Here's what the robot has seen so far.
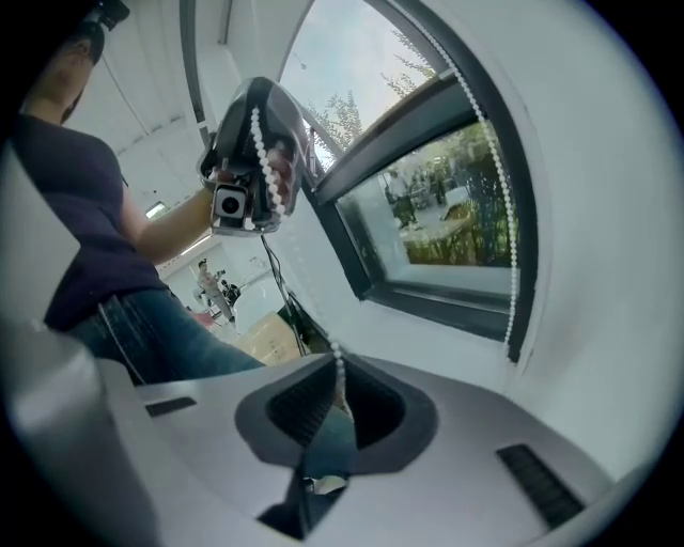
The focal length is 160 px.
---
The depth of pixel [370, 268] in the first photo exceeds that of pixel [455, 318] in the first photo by 46.7 centimetres.
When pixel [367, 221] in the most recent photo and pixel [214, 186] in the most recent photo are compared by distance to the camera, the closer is pixel [214, 186] in the most recent photo.
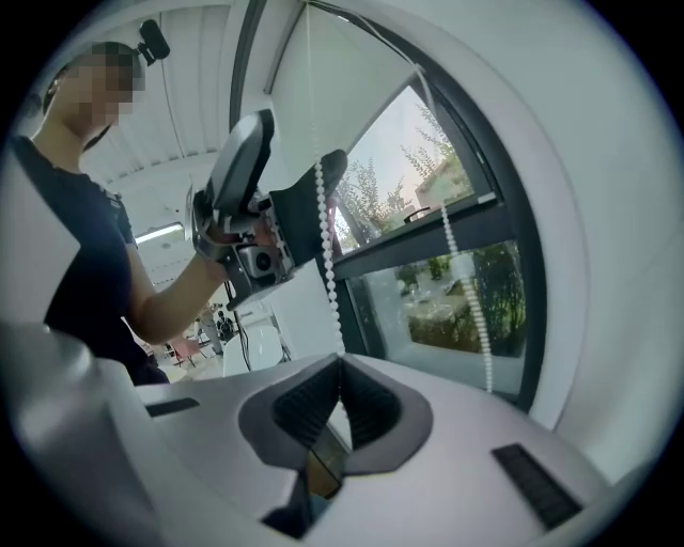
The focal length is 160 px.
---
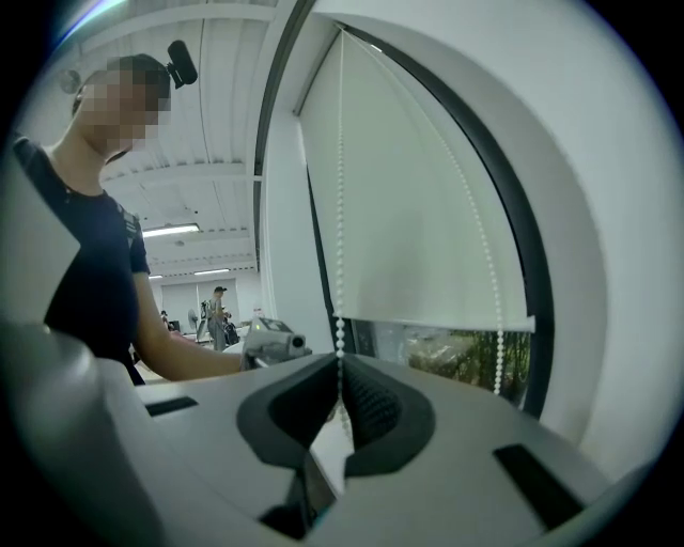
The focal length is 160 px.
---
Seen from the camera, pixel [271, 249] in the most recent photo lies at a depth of 69.9 centimetres.
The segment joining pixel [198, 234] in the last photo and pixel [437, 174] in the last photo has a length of 399.9 centimetres.
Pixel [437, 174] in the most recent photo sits 26.8 centimetres from the camera.
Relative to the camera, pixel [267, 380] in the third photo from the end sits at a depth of 6.5 centimetres.
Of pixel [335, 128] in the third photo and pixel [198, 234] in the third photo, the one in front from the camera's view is pixel [335, 128] in the third photo.
